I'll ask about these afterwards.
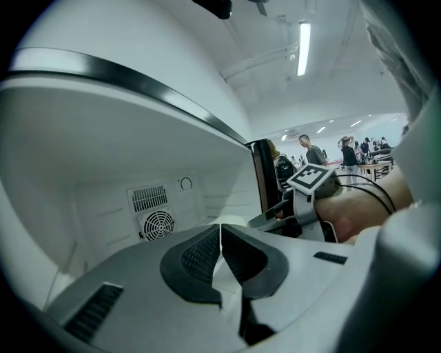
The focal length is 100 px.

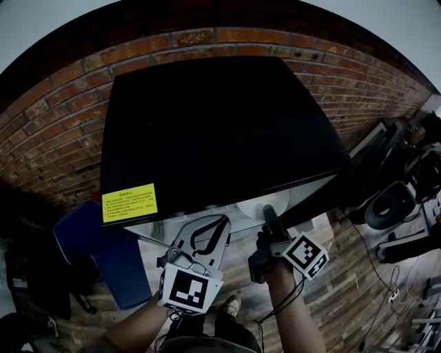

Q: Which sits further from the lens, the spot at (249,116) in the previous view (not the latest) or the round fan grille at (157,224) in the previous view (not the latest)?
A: The spot at (249,116) in the previous view (not the latest)
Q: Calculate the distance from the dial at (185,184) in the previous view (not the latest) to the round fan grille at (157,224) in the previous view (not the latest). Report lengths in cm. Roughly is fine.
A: 14 cm
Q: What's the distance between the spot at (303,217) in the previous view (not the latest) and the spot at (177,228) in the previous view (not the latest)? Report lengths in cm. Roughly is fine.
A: 29 cm
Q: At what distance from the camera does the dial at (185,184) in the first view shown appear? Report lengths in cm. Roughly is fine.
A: 32 cm
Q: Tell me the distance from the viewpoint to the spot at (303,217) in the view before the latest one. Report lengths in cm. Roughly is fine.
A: 12 cm
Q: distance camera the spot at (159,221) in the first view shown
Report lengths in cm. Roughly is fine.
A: 22 cm
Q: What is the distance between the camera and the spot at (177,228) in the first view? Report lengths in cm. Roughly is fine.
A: 26 cm
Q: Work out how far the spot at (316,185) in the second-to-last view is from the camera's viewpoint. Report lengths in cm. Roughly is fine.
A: 12 cm
